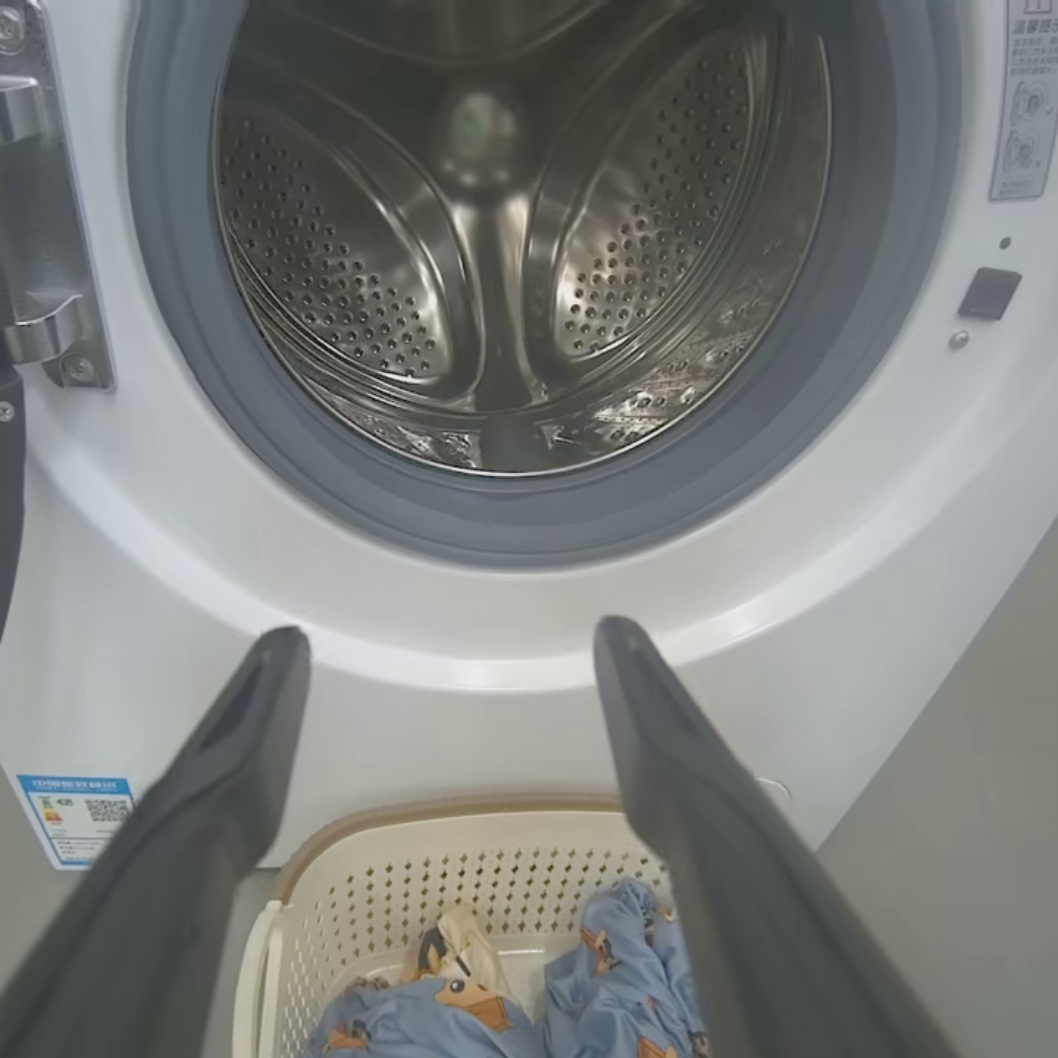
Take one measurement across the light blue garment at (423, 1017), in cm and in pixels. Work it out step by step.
Physical size ~ 12.1 cm
Endpoints: (324, 1017), (526, 1017)
Apparent size = 526 - 324 = 202 px
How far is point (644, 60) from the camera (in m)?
0.523
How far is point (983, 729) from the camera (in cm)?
70.4
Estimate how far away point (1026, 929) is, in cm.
54.2
